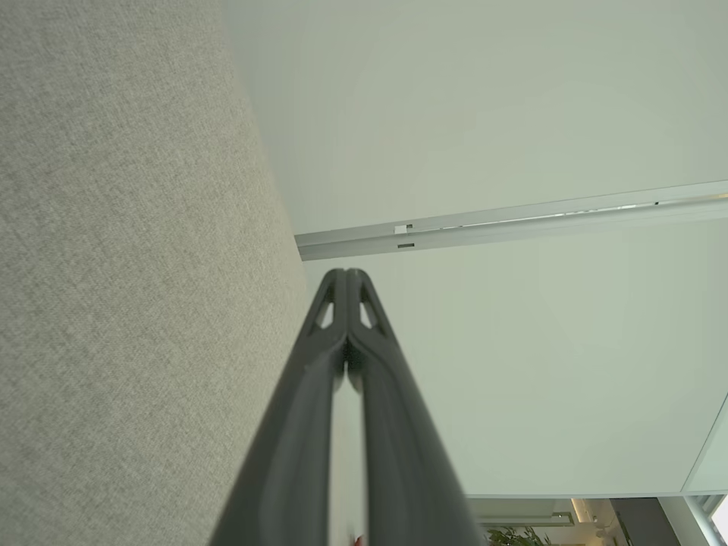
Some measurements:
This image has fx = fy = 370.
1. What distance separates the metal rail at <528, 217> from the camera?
Maybe 73.4 centimeters.
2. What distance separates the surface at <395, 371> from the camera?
Maybe 7.1 centimeters.
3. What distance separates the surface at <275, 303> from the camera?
Maybe 34.8 centimeters.
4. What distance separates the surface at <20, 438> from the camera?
Maybe 11.8 centimeters.
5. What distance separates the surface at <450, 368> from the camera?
Maybe 98.6 centimeters.
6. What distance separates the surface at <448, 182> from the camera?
Maybe 70.2 centimeters.
